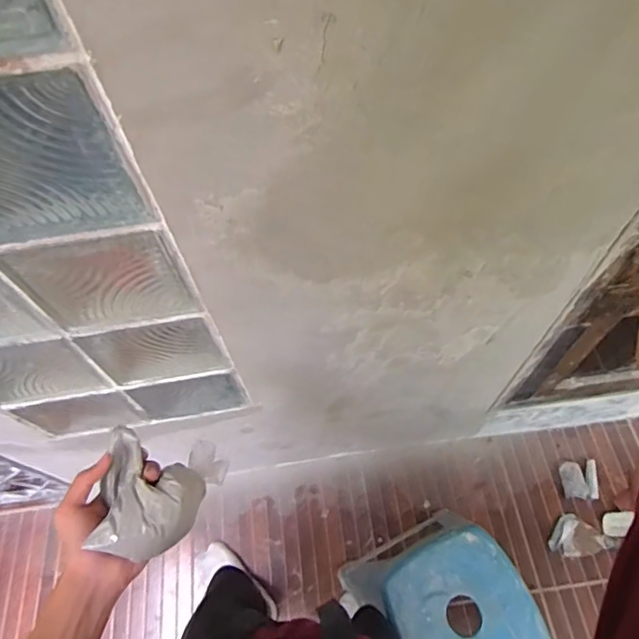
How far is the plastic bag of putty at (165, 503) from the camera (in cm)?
50.5
